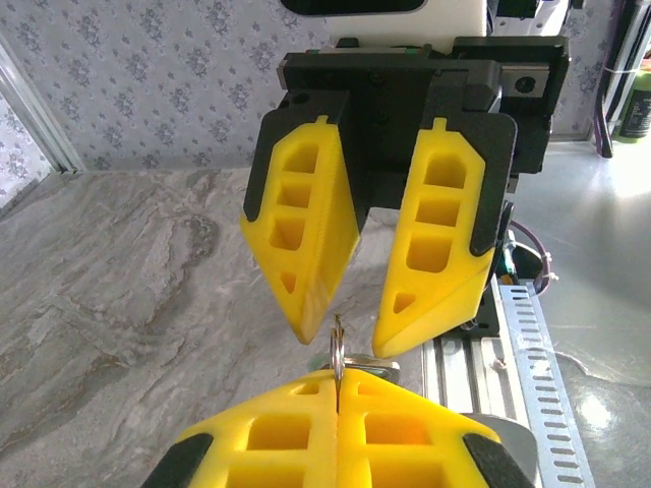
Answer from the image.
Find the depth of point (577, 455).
0.331m.
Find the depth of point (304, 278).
0.111m.
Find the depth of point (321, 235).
0.116m.
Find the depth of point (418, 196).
0.108m.
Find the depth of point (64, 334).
0.485m.
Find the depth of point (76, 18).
0.654m.
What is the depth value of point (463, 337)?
0.423m.
